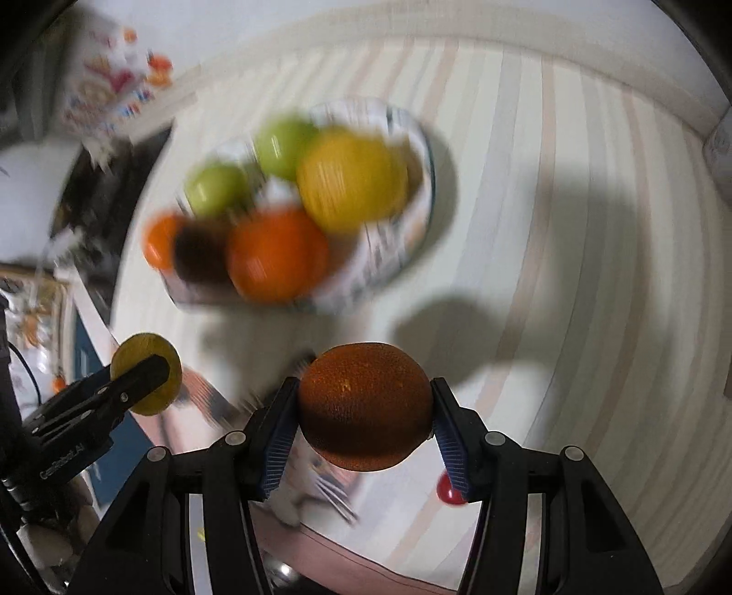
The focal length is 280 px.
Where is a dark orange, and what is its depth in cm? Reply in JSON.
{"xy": [365, 406], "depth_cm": 8.6}
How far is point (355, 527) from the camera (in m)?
0.160
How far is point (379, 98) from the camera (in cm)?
18.5
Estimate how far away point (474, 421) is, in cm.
8.1
